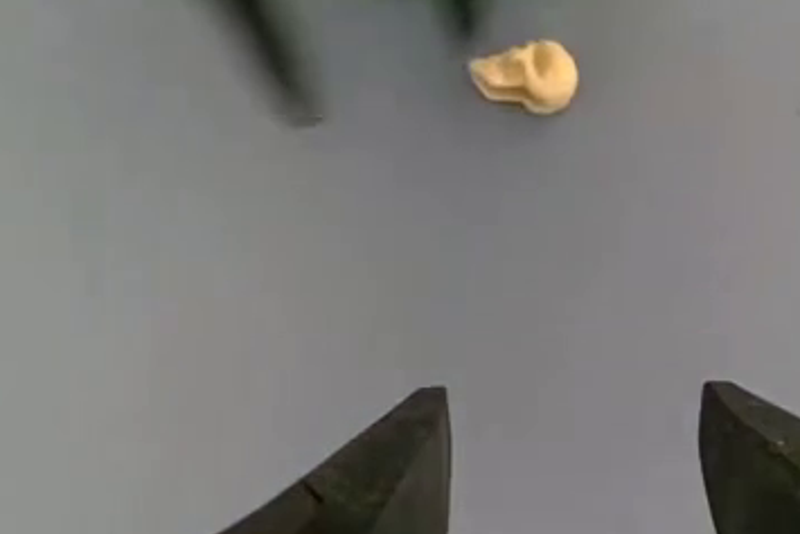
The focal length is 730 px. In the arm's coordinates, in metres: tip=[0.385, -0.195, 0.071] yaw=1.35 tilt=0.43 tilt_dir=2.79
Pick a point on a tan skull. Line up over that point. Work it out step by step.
Tan skull: at (526, 77)
Spot straight below the gripper: (525, 403)
Error right in the image ≈ -0.002 m
Error up in the image ≈ 0.075 m
Image right, in the arm's axes = (cos(yaw), sin(yaw)) = (cos(1.35), sin(1.35)) = (0.219, 0.976)
Image up, in the arm's axes = (-sin(yaw), cos(yaw)) = (-0.976, 0.219)
Move = error right · image right + error up · image up = -0.002 · (0.219, 0.976) + 0.075 · (-0.976, 0.219) = (-0.074, 0.014) m
Goal = tip + move = (0.385, -0.195) + (-0.074, 0.014) = (0.311, -0.181) m
Distance to move = √((-0.074)² + 0.014²) = 0.075 m
Lined up before the move (within 0.02 m)? 0.075 ≥ 0.02, so no
